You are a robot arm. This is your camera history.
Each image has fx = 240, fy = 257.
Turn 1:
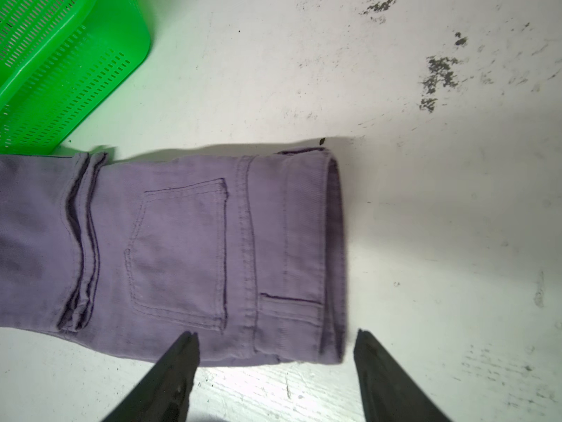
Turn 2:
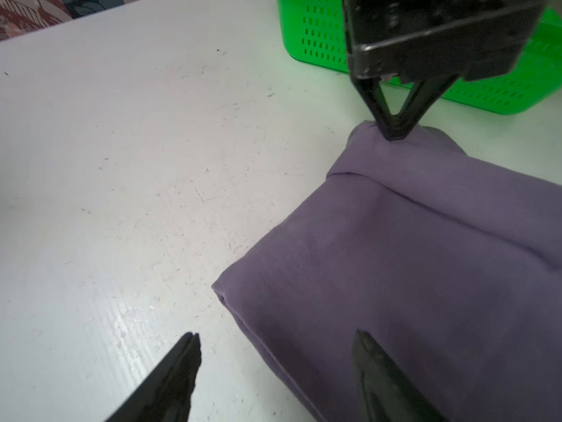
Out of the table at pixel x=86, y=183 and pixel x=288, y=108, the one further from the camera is pixel x=288, y=108.
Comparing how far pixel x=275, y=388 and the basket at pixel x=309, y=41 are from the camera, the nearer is pixel x=275, y=388.
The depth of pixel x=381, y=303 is 163 millimetres.
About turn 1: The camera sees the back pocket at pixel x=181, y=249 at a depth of 226 millimetres.
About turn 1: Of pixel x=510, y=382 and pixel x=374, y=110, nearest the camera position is pixel x=510, y=382.
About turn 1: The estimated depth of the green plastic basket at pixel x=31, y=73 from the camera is 257 millimetres.
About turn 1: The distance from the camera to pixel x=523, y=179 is 169 millimetres.
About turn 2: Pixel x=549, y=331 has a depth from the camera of 157 millimetres.
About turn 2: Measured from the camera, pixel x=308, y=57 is 297 millimetres away.
